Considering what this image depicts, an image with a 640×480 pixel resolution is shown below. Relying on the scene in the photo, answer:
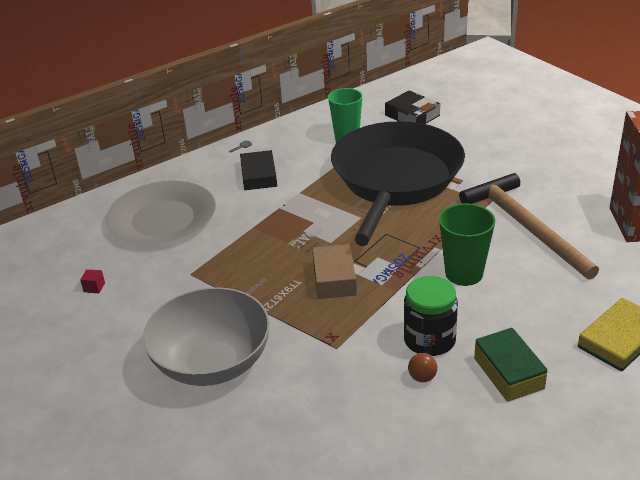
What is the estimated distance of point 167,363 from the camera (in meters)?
1.239

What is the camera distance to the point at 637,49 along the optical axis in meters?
3.800

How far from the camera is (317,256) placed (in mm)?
1383

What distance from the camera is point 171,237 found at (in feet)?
4.864

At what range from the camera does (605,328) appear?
123.5cm

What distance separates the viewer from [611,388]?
1179 mm

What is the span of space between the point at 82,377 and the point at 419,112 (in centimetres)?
84.8

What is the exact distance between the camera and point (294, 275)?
140.2 cm

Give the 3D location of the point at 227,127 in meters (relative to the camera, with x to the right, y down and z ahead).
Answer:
(-0.194, -0.236, 1.858)

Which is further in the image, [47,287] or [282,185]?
[282,185]

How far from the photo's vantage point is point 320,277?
1.341 m

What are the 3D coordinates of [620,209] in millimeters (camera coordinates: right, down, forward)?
(491, -50, 1444)

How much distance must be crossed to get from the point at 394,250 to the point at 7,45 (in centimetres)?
332.9

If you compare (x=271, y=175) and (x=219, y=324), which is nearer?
(x=219, y=324)

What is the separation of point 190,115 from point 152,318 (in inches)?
25.58

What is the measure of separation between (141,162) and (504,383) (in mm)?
925

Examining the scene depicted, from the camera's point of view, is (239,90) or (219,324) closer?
(219,324)
